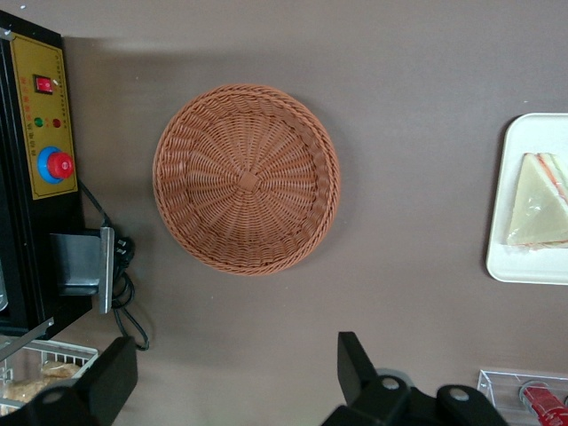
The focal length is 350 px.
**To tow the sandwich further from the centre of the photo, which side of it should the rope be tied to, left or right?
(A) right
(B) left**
(A) right

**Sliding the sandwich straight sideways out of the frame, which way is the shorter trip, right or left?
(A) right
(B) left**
(A) right

